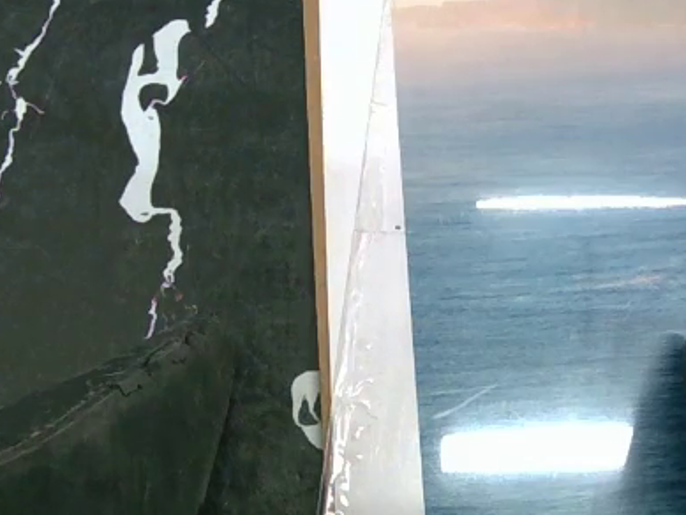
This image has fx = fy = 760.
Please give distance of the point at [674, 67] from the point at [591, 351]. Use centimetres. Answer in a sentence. The point at [674, 67] and the point at [591, 351] sit about 7.1 centimeters from each other.
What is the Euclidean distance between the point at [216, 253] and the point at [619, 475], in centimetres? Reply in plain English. Straight-line distance, the point at [216, 253] to the point at [619, 475]: 9.4 centimeters.
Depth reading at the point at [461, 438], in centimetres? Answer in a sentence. The distance between the lens and the point at [461, 438] is 14.6 centimeters.
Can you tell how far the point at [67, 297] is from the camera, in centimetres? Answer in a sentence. The distance from the camera to the point at [67, 297] comes out to 16.9 centimeters.
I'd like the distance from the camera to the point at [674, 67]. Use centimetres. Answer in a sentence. The estimated depth of the point at [674, 67] from the camera is 16.6 centimeters.
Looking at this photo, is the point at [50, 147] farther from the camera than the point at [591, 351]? yes
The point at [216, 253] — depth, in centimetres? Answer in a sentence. Measured from the camera, the point at [216, 253] is 16.8 centimeters away.
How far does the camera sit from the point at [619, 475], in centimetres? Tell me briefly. The scene depth at the point at [619, 475] is 13.8 centimeters.
